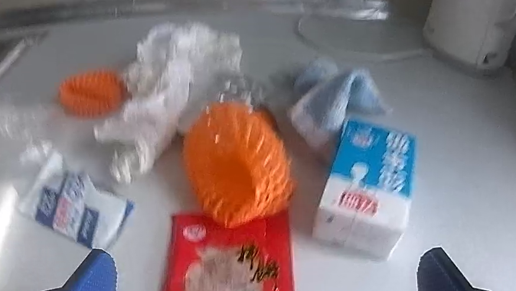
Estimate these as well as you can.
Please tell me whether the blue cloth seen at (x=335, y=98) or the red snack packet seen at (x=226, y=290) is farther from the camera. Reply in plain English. The blue cloth is the farther one.
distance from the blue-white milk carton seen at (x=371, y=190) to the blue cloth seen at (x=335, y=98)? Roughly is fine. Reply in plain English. It's about 9 cm.
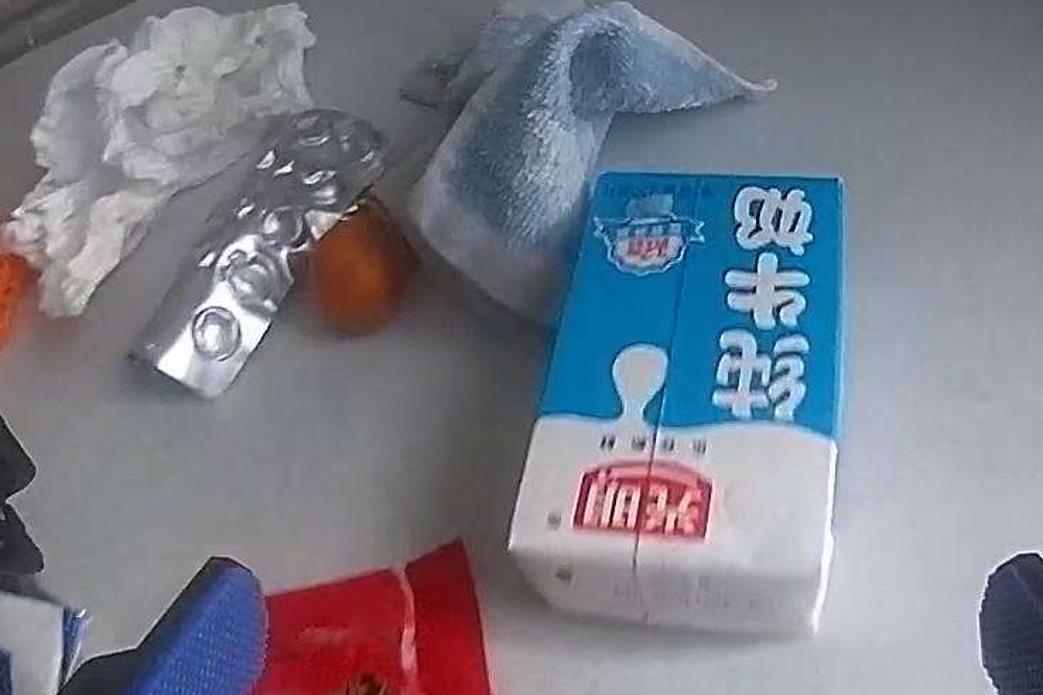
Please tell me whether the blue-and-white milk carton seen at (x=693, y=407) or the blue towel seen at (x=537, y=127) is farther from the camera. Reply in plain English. The blue towel is the farther one.
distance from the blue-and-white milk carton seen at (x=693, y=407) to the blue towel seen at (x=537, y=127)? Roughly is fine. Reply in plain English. It's about 8 cm.
